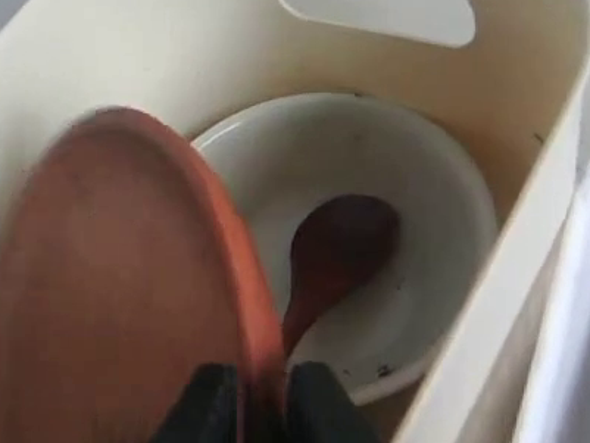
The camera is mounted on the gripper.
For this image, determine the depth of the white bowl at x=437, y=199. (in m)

0.269

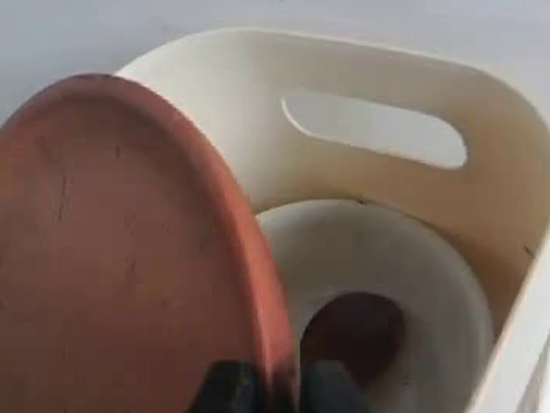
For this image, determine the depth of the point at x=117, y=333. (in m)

0.150

